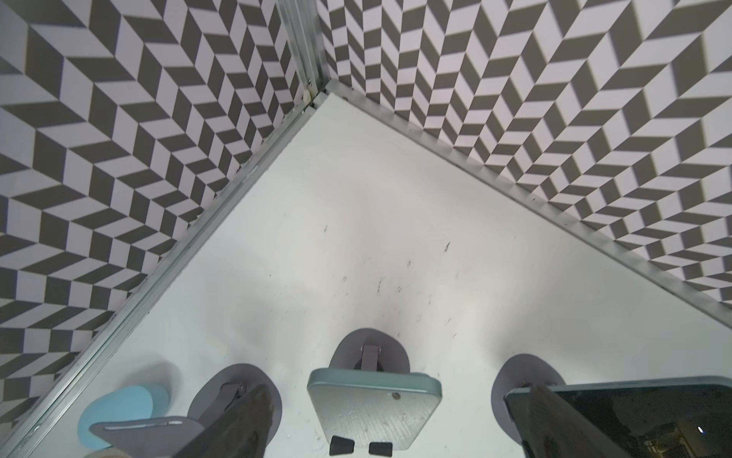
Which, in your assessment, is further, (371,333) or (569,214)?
(569,214)

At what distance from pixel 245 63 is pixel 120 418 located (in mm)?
361

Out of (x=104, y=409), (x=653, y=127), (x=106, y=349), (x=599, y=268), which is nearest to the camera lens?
(x=653, y=127)

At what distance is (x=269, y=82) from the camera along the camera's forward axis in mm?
385

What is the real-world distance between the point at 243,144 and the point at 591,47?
404 mm

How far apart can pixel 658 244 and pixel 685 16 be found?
0.795 feet

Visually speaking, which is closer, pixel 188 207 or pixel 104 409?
pixel 104 409

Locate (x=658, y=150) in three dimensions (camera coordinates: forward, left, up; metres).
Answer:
(0.221, -0.275, 0.070)

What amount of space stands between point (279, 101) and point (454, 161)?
0.896 ft

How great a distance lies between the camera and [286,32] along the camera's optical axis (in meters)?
0.365

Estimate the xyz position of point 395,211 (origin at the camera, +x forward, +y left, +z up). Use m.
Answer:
(0.324, -0.041, 0.019)

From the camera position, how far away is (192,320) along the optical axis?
0.942 feet

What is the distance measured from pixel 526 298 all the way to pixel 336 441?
245mm

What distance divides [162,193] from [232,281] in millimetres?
130

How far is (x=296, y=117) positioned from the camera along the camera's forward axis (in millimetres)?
428

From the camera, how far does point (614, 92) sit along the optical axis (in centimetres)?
21.5

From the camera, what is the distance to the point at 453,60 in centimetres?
28.4

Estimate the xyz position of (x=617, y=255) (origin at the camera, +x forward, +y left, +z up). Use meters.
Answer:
(0.312, -0.338, -0.032)

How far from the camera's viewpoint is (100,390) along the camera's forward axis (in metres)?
0.268

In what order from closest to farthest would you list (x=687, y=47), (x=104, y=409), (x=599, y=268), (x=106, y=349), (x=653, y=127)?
(x=687, y=47)
(x=653, y=127)
(x=104, y=409)
(x=599, y=268)
(x=106, y=349)

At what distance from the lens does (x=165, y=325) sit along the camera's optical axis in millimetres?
286

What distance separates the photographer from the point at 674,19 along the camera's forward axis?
0.551ft
